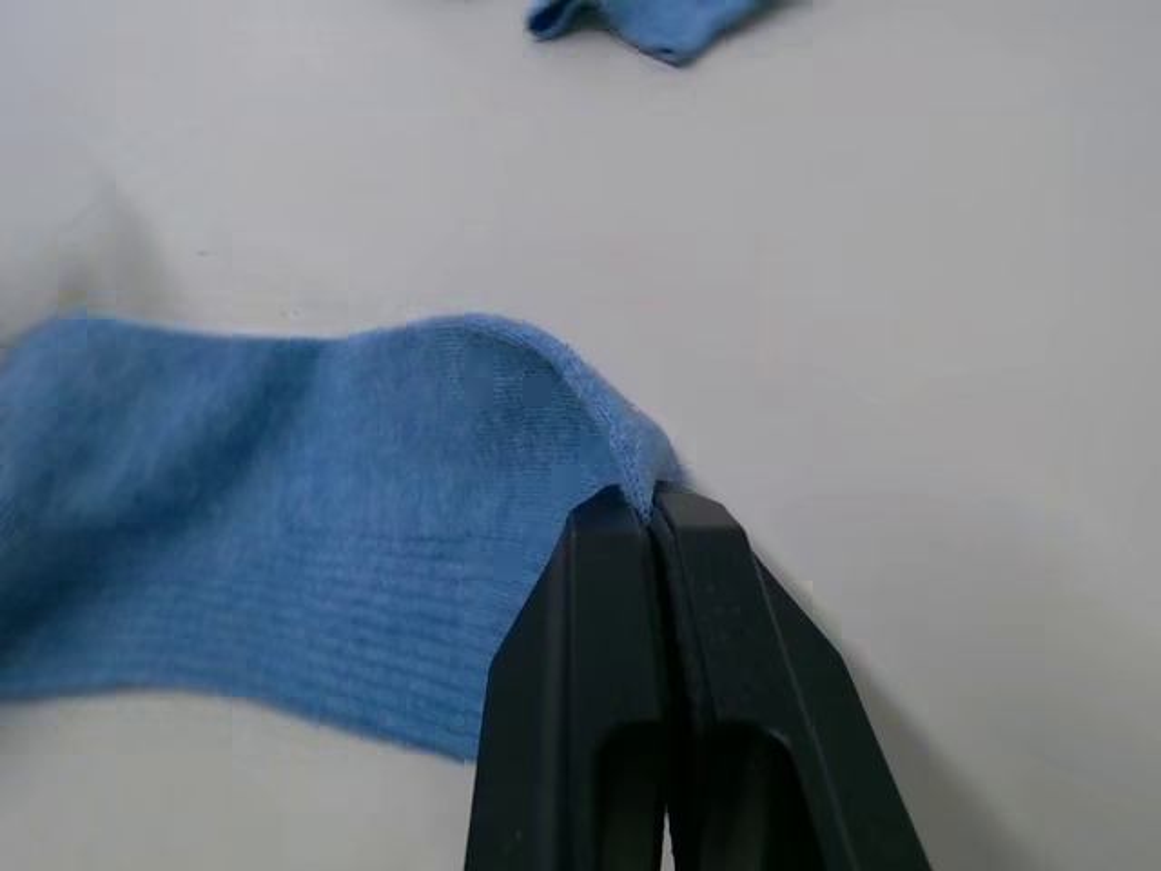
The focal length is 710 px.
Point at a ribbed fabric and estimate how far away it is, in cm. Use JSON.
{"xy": [309, 527], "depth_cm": 13.1}
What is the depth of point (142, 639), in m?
0.13
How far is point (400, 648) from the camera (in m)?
0.11
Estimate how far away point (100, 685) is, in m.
0.13
